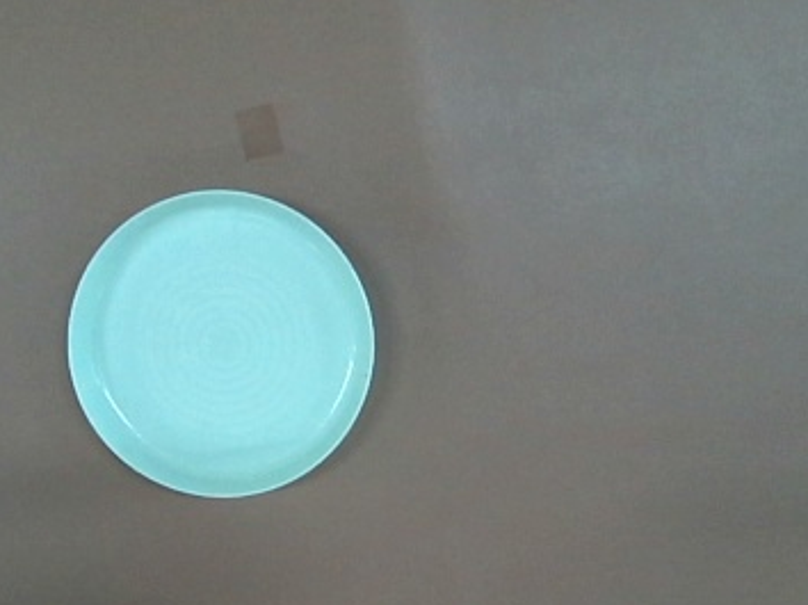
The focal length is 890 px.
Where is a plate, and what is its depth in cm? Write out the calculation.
Location: (222, 345)
Edge pixels: (221, 190), (221, 496)
Apparent size = 496 − 190 = 306 px
True size ≈ 18.8 cm
Depth = focal length × true size ÷ apparent size = 890 × 18.8 ÷ 306 = 54.7 cm
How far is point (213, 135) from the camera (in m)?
0.534
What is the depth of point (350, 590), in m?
0.567
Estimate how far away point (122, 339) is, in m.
0.549
